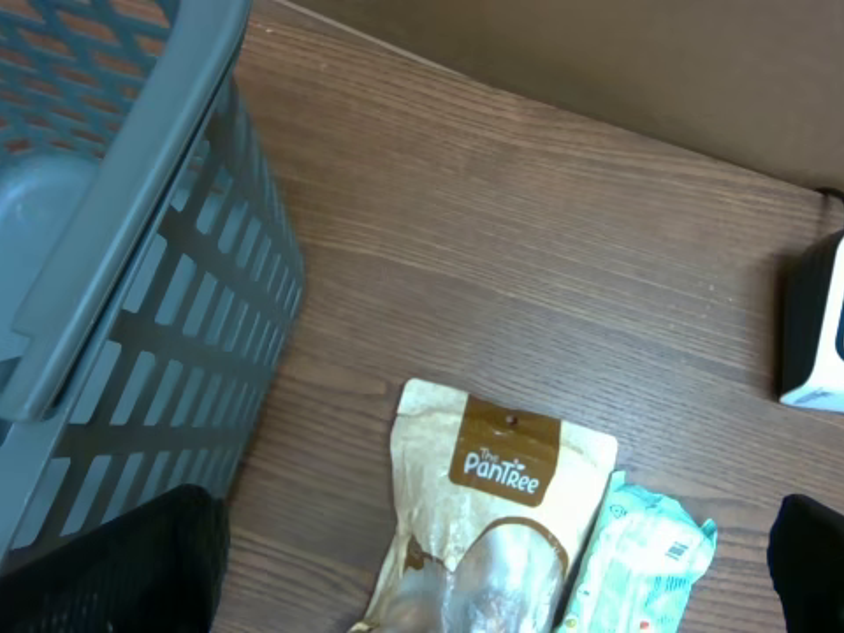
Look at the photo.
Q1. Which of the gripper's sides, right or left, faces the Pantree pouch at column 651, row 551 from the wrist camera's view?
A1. right

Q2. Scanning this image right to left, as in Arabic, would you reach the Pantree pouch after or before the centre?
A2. before

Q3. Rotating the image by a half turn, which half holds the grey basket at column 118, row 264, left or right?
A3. right

